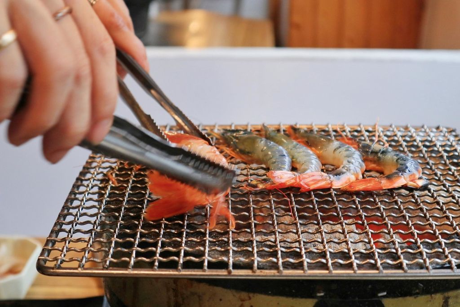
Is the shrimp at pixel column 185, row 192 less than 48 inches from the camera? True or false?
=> true
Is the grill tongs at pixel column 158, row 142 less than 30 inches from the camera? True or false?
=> true
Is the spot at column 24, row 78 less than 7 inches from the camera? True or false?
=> false
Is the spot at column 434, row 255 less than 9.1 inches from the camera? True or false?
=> false
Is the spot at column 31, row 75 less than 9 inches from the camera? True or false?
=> false
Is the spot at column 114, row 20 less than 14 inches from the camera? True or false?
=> false
